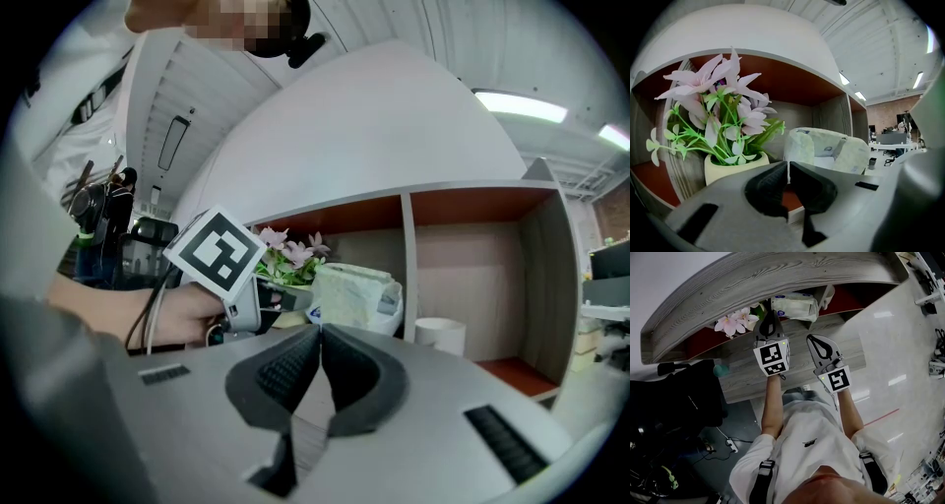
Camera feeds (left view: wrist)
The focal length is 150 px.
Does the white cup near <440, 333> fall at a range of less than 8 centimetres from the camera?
No
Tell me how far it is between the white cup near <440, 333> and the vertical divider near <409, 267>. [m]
Around 0.106 metres
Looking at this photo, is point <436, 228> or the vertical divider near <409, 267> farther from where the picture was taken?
Point <436, 228>
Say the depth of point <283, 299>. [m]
Around 0.172 metres
